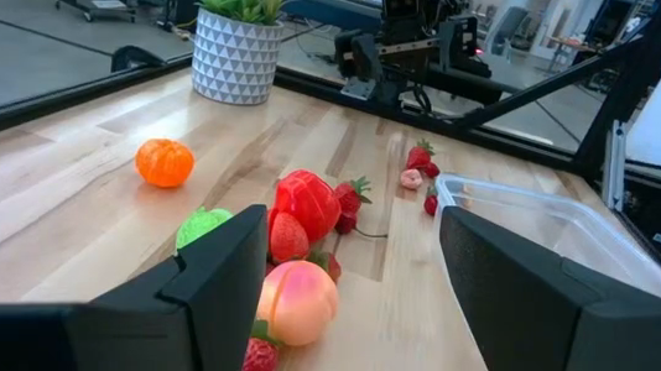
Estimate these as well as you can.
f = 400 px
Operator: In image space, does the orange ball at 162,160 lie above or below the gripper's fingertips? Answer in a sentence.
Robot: The orange ball at 162,160 appears above the gripper's fingertips in the picture.
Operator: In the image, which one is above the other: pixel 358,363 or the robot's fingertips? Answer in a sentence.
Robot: In the image, the robot's fingertips are above pixel 358,363.
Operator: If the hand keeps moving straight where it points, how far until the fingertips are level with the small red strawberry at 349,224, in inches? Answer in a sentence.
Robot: Looking down the gripper's axis, the fingertips are behind the small red strawberry at 349,224 by 9.7 in.
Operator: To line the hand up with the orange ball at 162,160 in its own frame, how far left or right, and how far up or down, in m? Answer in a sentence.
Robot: Aligning the claw with the orange ball at 162,160 in the gripper's frame takes 0.156 m to the left and 0.078 m down.
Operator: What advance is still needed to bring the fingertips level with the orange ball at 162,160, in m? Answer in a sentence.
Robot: Depth-wise, along the approach, the orange ball at 162,160 lies in front of the fingers by 0.249 m.
